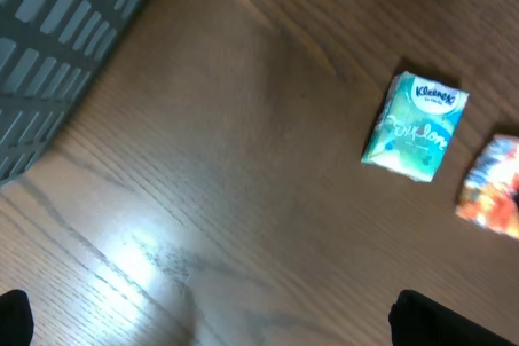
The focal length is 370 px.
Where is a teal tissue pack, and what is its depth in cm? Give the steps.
Position in the image: (425, 104)
Edge pixels: (397, 172), (433, 81)
Span in pixels = √((433 - 397)² + (172 - 81)²) = 98 px
Physical span ≈ 7.3 cm
Distance = focal length × physical span / span in pixels = 370 × 7.3 / 98 = 27.6 cm
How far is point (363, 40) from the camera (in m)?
0.307
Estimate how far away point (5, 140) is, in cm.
23.5
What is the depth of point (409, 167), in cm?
28.4
